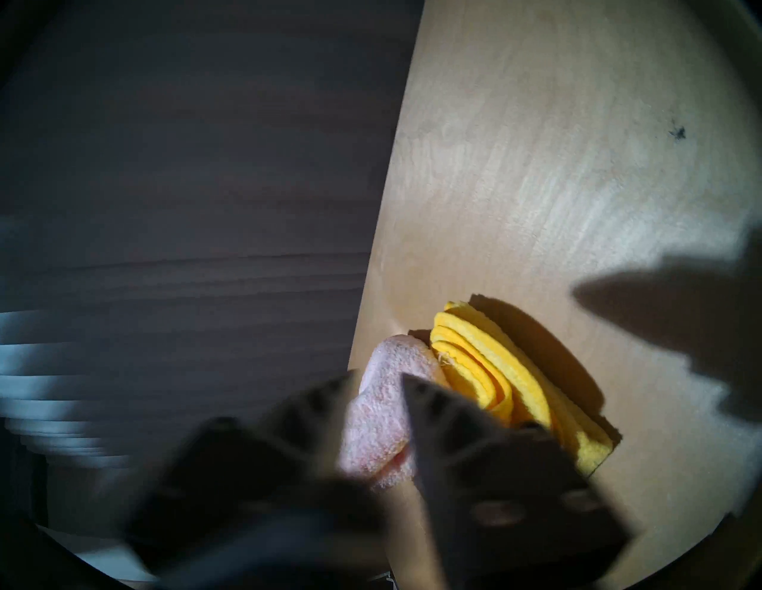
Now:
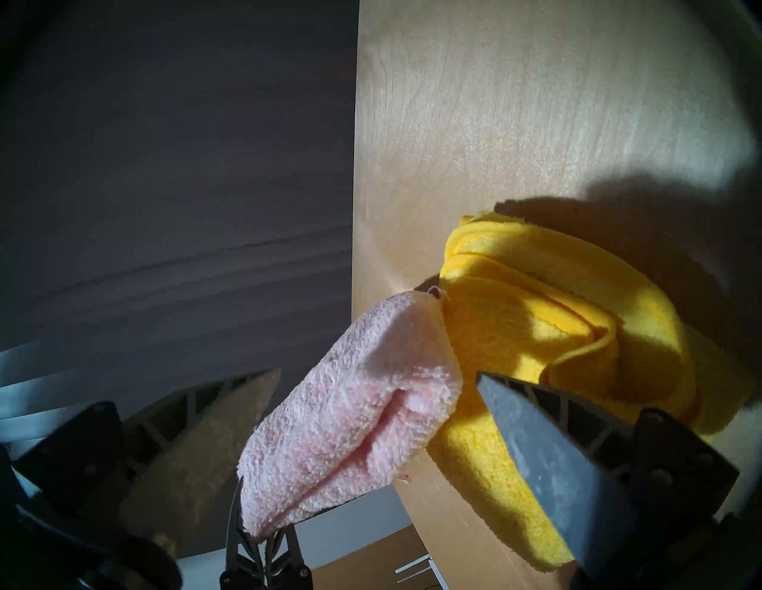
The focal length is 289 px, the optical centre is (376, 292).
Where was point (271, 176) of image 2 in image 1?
[296, 199]
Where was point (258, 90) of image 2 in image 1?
[298, 123]
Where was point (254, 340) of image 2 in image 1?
[252, 343]
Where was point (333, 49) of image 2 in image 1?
[371, 97]
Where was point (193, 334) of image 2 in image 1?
[196, 329]
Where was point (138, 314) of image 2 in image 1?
[149, 302]
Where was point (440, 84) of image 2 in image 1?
[450, 200]
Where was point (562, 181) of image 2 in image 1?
[512, 294]
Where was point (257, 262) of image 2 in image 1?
[269, 273]
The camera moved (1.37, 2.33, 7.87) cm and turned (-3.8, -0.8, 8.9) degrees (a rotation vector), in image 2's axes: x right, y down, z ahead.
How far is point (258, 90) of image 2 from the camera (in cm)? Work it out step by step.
In image 1: (298, 123)
Lens distortion: too large to triangulate
Depth by eye ≈ 64.8 cm
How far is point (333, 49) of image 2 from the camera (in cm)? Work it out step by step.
In image 1: (371, 97)
Lens distortion: too large to triangulate
Depth by eye ≈ 65.3 cm
